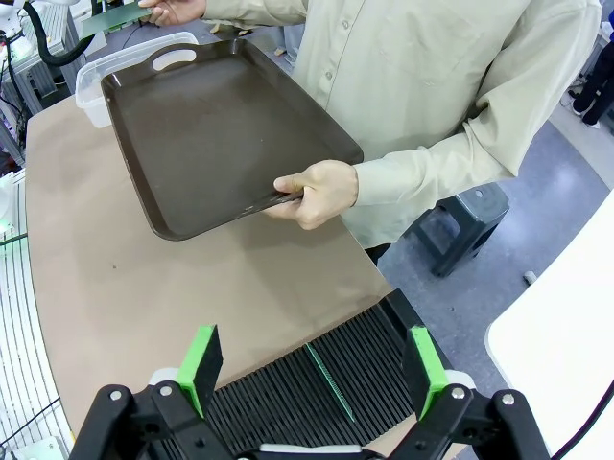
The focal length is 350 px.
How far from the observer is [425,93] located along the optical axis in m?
0.441

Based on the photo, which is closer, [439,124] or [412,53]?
[412,53]

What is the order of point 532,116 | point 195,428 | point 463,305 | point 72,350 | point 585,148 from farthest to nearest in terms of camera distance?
point 585,148, point 463,305, point 72,350, point 532,116, point 195,428

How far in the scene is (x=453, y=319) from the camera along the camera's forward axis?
1.440 meters

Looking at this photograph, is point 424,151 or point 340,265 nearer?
point 424,151

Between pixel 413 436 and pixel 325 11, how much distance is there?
0.581 meters

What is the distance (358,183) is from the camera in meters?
0.421

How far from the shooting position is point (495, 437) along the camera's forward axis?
0.085 metres

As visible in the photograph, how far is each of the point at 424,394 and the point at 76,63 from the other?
244.6 cm

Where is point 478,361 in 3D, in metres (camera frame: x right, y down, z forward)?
(0.765, 0.555, 1.339)

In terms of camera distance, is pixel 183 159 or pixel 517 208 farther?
pixel 517 208

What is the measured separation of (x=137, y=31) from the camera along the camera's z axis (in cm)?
243.9

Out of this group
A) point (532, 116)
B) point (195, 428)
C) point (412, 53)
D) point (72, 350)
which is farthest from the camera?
point (72, 350)

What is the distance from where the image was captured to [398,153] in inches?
17.59

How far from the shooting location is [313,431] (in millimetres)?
439

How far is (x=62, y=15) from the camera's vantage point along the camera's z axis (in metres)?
1.371

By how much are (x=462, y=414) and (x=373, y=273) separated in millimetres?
502

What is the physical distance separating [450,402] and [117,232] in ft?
2.097

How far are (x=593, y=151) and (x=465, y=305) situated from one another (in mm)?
2245

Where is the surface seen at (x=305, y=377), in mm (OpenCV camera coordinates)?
(-3, 205, 478)

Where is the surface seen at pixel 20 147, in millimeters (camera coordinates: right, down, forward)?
(-1766, -560, 1532)

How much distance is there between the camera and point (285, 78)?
549 millimetres

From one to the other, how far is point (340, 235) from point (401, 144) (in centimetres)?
19.7
